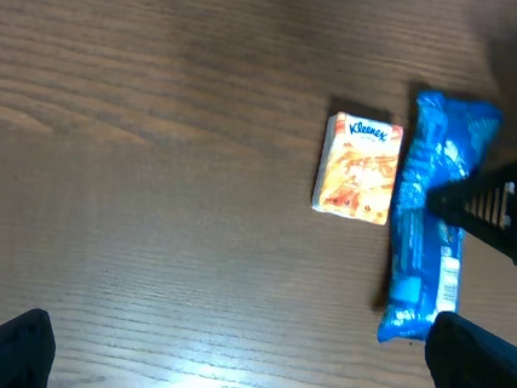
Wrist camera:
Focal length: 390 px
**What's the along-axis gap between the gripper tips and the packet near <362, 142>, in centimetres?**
~19.9 cm.

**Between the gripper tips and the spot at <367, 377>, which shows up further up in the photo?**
The gripper tips.

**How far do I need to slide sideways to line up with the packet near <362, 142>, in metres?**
Right by 0.089 m.

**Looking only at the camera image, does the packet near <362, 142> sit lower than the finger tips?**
No.

